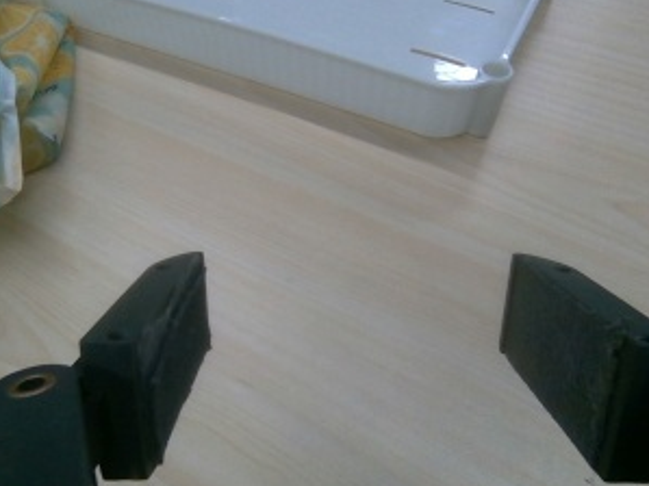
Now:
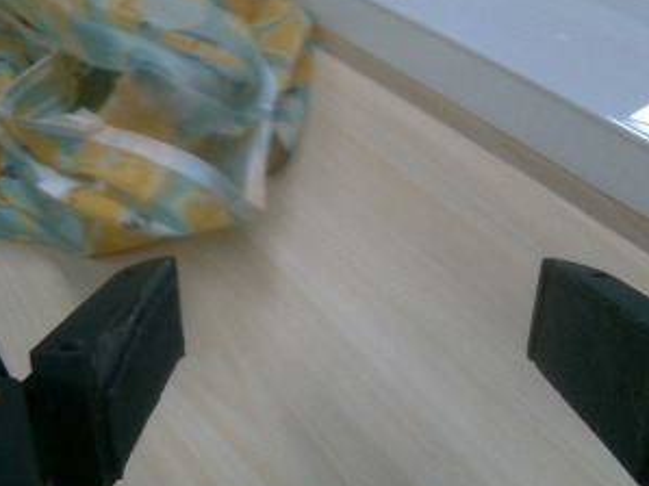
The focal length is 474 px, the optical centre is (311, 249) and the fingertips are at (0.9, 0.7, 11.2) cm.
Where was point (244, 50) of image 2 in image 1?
out of view
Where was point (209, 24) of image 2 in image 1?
out of view
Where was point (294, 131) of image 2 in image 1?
[57, 122]
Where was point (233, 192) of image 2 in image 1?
out of view
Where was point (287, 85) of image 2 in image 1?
[35, 82]
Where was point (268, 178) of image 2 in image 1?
[24, 165]
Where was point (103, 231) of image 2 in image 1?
out of view
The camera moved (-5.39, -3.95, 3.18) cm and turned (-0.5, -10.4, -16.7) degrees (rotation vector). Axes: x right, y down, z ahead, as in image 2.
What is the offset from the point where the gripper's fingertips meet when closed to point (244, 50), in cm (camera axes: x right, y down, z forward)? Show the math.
Same point in image 1: out of view, so can't triangulate
Depth ≈ 20.4 cm
Right of the camera = (x - centre x) · depth / focal length = (244 - 311) · 20.4 / 474 = -2.9 cm
Down from the camera = (y - centre y) · depth / focal length = (50 - 249) · 20.4 / 474 = -8.6 cm
Offset = (right, down, depth) - fingertips = (-2.9, -8.6, 20.4) - (0.9, 0.7, 11.2) = (-3.8, -9.3, 9.2) cm
Would the fingertips close on that exact spot? no
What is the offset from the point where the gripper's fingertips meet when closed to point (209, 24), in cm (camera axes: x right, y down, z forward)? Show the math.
Same point in image 1: out of view, so can't triangulate
Depth ≈ 20.4 cm
Right of the camera = (x - centre x) · depth / focal length = (209 - 311) · 20.4 / 474 = -4.4 cm
Down from the camera = (y - centre y) · depth / focal length = (24 - 249) · 20.4 / 474 = -9.7 cm
Offset = (right, down, depth) - fingertips = (-4.4, -9.7, 20.4) - (0.9, 0.7, 11.2) = (-5.3, -10.4, 9.2) cm
Would the fingertips close on that exact spot? no
